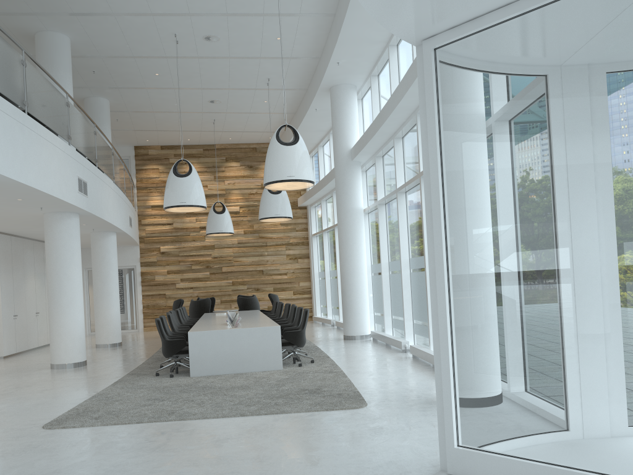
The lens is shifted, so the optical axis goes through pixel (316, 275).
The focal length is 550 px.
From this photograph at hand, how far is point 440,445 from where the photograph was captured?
13.2 ft

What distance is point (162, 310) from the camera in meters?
19.8

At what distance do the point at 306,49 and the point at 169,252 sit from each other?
32.8 ft

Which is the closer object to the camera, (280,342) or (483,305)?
(483,305)

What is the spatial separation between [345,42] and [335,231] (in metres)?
7.04

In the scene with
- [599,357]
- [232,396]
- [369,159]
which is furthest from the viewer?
[369,159]

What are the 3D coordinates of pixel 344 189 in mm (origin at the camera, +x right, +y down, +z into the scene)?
(676, -2063, 13166)

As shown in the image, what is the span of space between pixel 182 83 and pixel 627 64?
1269 centimetres

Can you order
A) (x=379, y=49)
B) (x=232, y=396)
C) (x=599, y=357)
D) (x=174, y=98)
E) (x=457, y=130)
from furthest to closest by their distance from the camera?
(x=174, y=98) > (x=379, y=49) > (x=232, y=396) > (x=457, y=130) > (x=599, y=357)

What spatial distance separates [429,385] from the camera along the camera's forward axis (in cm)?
719

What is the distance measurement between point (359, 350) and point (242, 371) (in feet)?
9.62

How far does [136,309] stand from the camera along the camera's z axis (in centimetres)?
1981

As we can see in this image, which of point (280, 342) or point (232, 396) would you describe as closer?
point (232, 396)

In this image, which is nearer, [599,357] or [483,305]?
[599,357]

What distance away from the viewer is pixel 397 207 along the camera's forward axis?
10931mm

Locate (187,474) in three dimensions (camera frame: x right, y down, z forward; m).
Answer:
(-1.00, 1.54, 4.24)

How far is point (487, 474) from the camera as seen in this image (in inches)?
146

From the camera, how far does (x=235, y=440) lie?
16.7 feet

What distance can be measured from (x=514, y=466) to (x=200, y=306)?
13.0 meters

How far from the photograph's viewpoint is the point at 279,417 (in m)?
5.90

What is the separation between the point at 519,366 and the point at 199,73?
12.1m

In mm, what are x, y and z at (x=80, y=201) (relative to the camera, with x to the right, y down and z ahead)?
(-4529, -1420, 10500)

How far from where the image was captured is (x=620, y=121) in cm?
309
